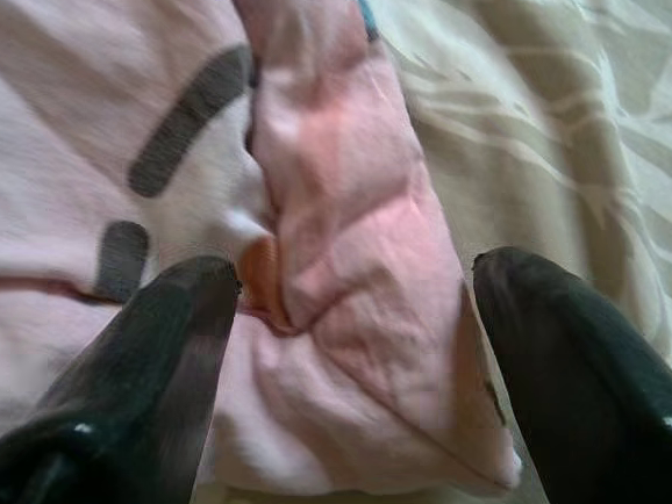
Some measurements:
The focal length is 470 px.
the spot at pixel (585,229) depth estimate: 0.123 m
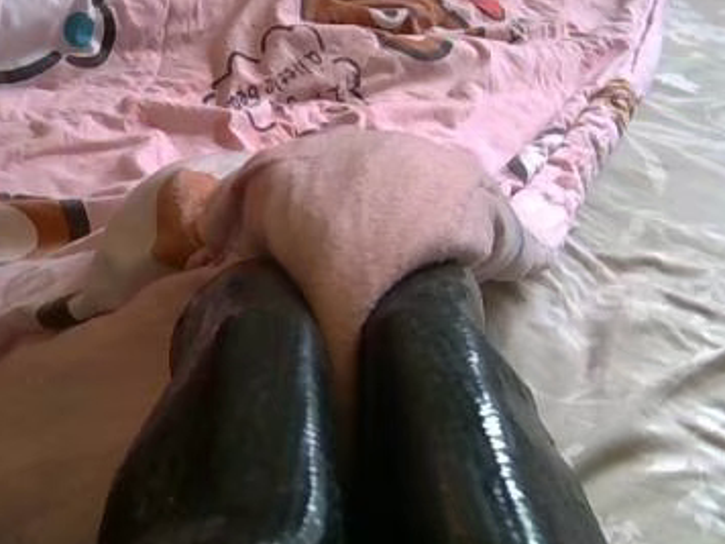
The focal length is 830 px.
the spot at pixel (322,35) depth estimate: 0.715 m
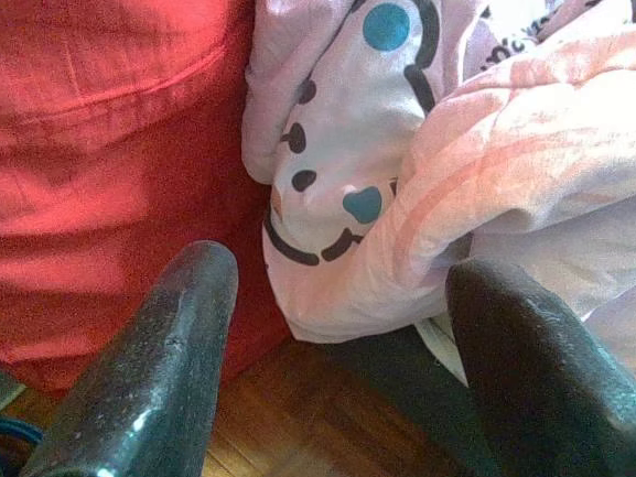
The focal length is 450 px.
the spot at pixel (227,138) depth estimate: 0.351 m
